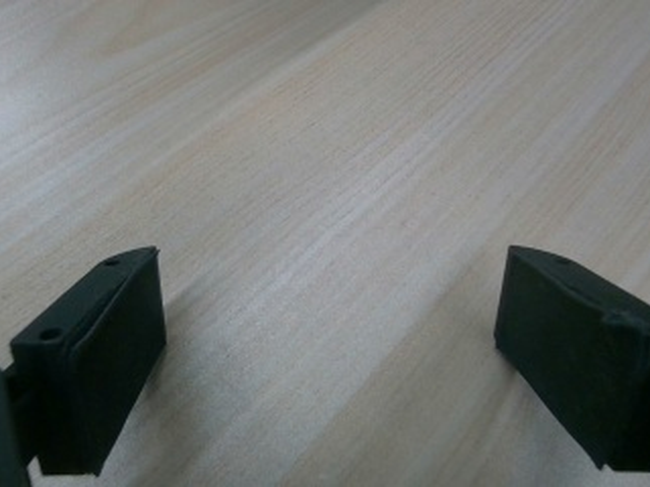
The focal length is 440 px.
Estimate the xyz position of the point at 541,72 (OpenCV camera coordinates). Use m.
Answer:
(0.075, -0.060, 0.157)

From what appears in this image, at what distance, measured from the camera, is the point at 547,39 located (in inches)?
6.53

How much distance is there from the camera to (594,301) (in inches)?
2.78

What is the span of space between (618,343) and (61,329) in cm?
8.0

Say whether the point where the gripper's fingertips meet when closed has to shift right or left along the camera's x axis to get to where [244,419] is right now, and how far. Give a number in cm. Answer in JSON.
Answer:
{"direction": "left", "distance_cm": 2.0}

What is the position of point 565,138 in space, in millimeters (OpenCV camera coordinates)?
(75, -33, 142)

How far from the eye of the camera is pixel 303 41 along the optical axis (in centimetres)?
15.7

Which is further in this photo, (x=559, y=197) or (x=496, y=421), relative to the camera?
(x=559, y=197)

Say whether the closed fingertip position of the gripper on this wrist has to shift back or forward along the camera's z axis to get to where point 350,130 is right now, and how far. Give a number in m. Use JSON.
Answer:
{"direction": "forward", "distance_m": 0.024}

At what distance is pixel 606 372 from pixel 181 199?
0.10 m

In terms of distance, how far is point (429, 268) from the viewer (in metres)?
0.12

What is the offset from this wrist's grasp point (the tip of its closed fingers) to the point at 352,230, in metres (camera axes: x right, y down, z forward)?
(0.005, -0.011, 0.007)

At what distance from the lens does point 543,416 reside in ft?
0.33

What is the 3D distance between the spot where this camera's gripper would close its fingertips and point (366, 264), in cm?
0.9

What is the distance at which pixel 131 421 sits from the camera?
94 millimetres

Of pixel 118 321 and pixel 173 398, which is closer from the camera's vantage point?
pixel 118 321

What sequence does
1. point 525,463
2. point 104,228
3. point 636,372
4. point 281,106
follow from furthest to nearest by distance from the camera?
1. point 281,106
2. point 104,228
3. point 525,463
4. point 636,372

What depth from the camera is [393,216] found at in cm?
12.4

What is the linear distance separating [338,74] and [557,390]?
11.6 centimetres

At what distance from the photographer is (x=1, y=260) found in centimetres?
10.9

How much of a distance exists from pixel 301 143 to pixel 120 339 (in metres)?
0.08

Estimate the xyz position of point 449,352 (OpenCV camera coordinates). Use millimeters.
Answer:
(29, 26, 106)

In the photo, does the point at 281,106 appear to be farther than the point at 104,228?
Yes

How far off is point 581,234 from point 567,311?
0.200ft

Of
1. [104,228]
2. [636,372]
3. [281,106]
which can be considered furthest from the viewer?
[281,106]

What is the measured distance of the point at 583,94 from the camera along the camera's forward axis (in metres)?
0.15

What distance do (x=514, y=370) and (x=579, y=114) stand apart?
9.2 cm
